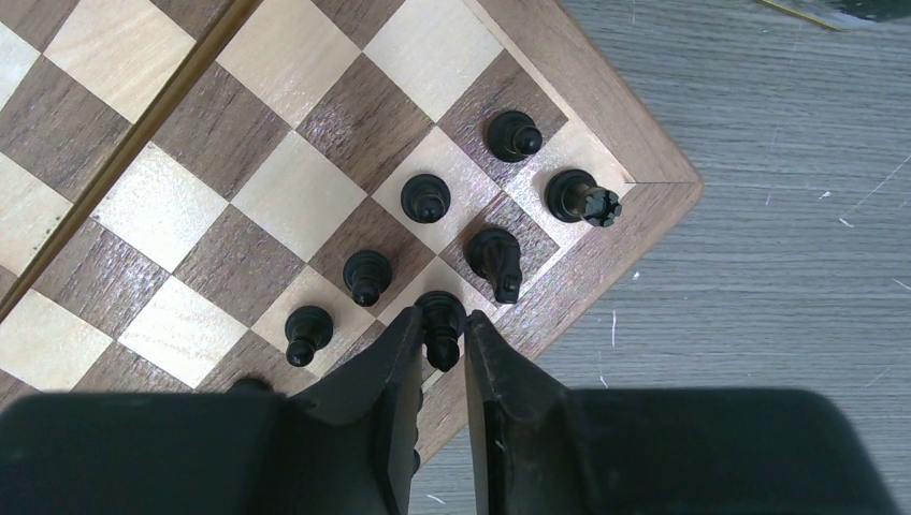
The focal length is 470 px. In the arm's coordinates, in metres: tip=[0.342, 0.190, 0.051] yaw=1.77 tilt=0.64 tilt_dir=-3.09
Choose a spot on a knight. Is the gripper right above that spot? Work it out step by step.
Knight: pixel (496, 261)
Spot straight below the gripper: (440, 319)
Error right in the picture ≈ 0.015 m
Error up in the picture ≈ 0.020 m
Picture right, in the arm's axes = (cos(yaw), sin(yaw)) = (cos(1.77), sin(1.77)) = (-0.198, 0.980)
Picture up, in the arm's axes = (-sin(yaw), cos(yaw)) = (-0.980, -0.198)
Move = error right × picture right + error up × picture up = 0.015 × (-0.198, 0.980) + 0.020 × (-0.980, -0.198) = (-0.023, 0.011) m
New position = tip + move = (0.342, 0.190) + (-0.023, 0.011) = (0.319, 0.201) m
Distance to move = √((-0.023)² + 0.011²) = 0.025 m
Lined up (within 0.02 m)? 0.025 ≥ 0.02, so no
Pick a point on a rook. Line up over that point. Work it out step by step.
Rook: pixel (583, 197)
Spot straight below the gripper: (440, 319)
Error right in the picture ≈ 0.039 m
Error up in the picture ≈ 0.039 m
Picture right, in the arm's axes = (cos(yaw), sin(yaw)) = (cos(1.77), sin(1.77)) = (-0.198, 0.980)
Picture up, in the arm's axes = (-sin(yaw), cos(yaw)) = (-0.980, -0.198)
Move = error right × picture right + error up × picture up = 0.039 × (-0.198, 0.980) + 0.039 × (-0.980, -0.198) = (-0.046, 0.030) m
New position = tip + move = (0.342, 0.190) + (-0.046, 0.030) = (0.296, 0.220) m
Distance to move = √((-0.046)² + 0.030²) = 0.055 m
Already lined up (within 0.02 m)? 0.055 ≥ 0.02, so no
